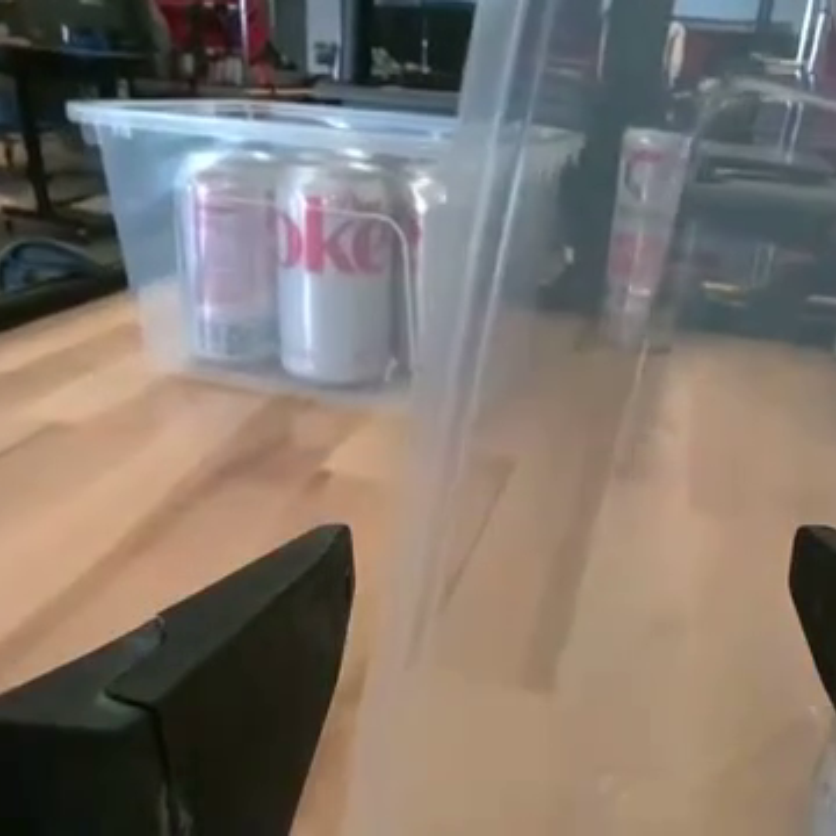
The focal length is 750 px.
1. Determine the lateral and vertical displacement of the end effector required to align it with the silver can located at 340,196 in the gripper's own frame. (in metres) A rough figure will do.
Move the gripper 0.09 metres left and 0.04 metres up.
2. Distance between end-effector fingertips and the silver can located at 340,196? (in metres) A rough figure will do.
It's 0.30 metres.
